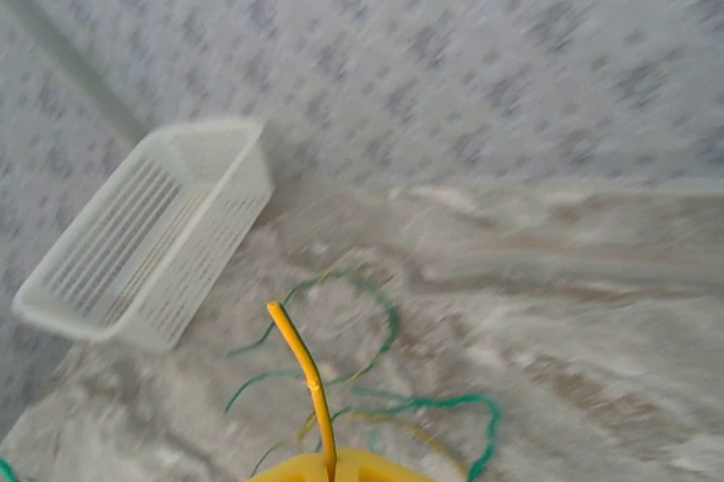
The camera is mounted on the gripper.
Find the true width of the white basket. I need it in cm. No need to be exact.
35 centimeters
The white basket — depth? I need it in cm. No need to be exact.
82 centimeters
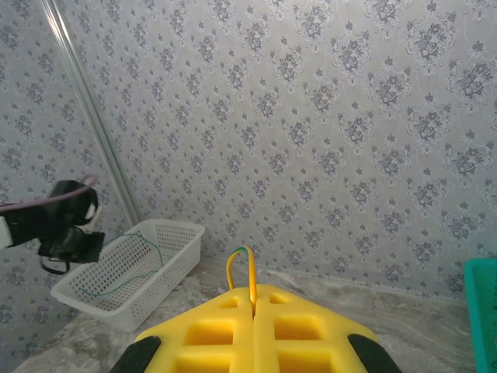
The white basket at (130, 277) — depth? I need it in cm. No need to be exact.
89 centimeters
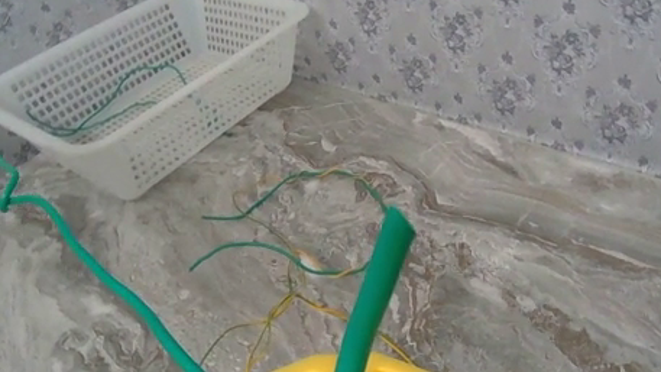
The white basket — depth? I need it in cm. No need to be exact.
82 centimeters
